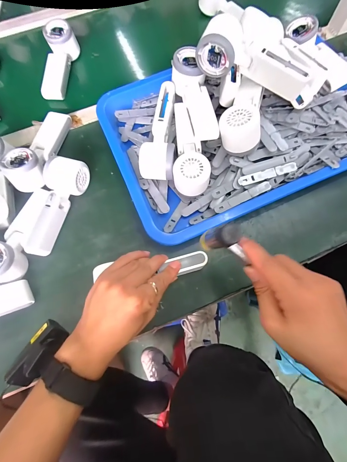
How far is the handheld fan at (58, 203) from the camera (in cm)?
36.8
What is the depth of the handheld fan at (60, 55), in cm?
46.3
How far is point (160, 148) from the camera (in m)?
0.357
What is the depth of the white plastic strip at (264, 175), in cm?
35.5
